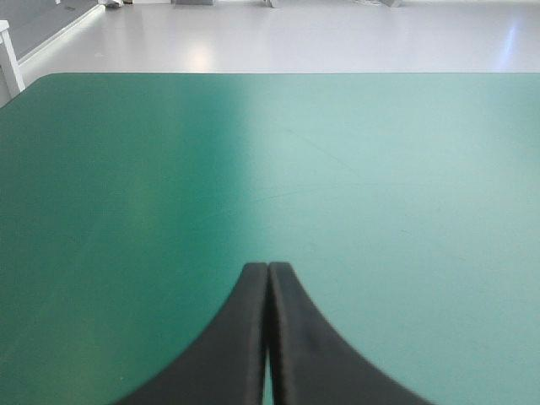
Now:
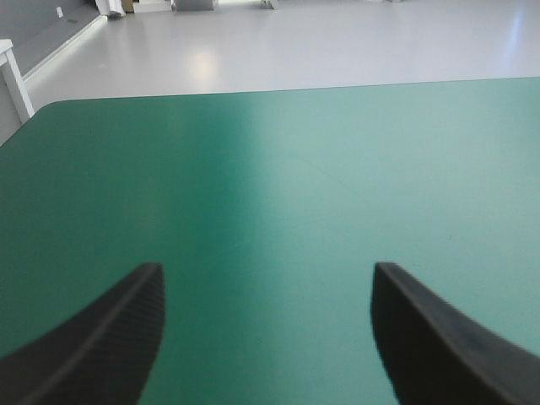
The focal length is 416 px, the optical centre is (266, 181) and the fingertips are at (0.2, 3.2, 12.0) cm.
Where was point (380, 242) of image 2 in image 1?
[369, 210]
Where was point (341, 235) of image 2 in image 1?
[331, 203]
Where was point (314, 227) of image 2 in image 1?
[304, 195]
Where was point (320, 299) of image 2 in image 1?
[307, 258]
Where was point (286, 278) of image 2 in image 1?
[274, 240]
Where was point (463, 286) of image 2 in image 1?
[449, 251]
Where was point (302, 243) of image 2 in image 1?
[292, 209]
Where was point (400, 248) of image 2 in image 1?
[388, 216]
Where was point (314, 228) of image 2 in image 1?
[304, 196]
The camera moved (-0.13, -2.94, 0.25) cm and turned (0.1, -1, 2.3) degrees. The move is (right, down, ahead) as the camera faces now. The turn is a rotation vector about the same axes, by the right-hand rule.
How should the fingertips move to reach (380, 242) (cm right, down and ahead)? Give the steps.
Same point in image 1: (369, 210)
Lens distortion: small
With the camera's turn undone = (369, 210) rotated by (-0.1, 1, -2.3) degrees = (378, 207)
Disparity in y = 207 - 242 = -35 px
Pixels from centre = 207 - 181 = 26 px
Depth = (focal length * move down - pixels from centre * move ahead) / disparity = (416 * (-2.94) - 26 * 0.25) / (-35) = (-1223.04 - 6.5) / (-35) = -1229.54 / (-35) = 35.1 cm
Right of the camera = (x - centre x) * depth / focal length = (380 - 266) * 35.1 / 416 = 9.6 cm
Down from the camera = (y - centre y) * depth / focal length = (242 - 181) * 35.1 / 416 = 5.1 cm
Offset = (right, down, depth) - fingertips = (9.6, 5.1, 35.1) - (0.2, 3.2, 12.0) = (9.4, 1.9, 23.1) cm
Between the fingers? no
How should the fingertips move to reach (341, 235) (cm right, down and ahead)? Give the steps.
Same point in image 1: (331, 203)
Lens distortion: small
With the camera's turn undone = (331, 203) rotated by (-0.1, 1, -2.3) degrees = (339, 201)
Disparity in y = 201 - 235 = -34 px
Pixels from centre = 201 - 181 = 20 px
Depth = (focal length * move down - pixels from centre * move ahead) / disparity = (416 * (-2.94) - 20 * 0.25) / (-34) = (-1223.04 - 5) / (-34) = -1228.04 / (-34) = 36.1 cm
Right of the camera = (x - centre x) * depth / focal length = (341 - 266) * 36.1 / 416 = 6.5 cm
Down from the camera = (y - centre y) * depth / focal length = (235 - 181) * 36.1 / 416 = 4.7 cm
Offset = (right, down, depth) - fingertips = (6.5, 4.7, 36.1) - (0.2, 3.2, 12.0) = (6.3, 1.5, 24.1) cm
Between the fingers? no
